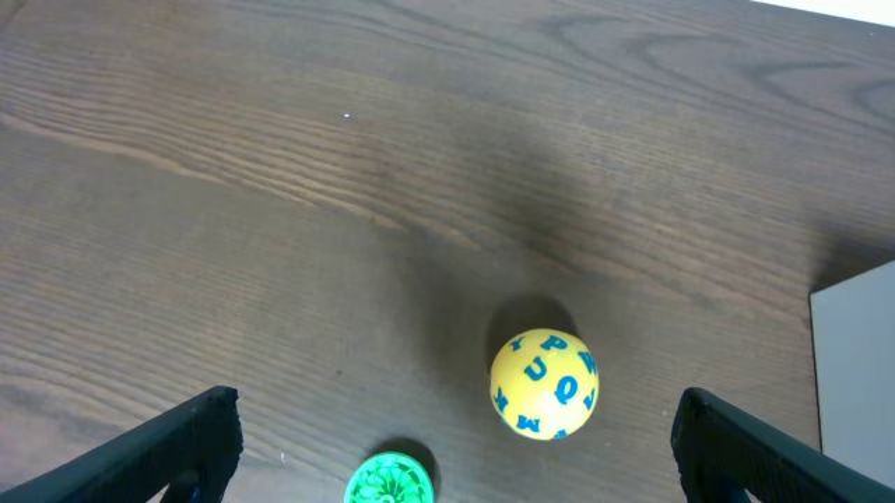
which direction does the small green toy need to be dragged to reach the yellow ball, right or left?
right
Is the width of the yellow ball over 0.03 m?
yes
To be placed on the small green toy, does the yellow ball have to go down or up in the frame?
down
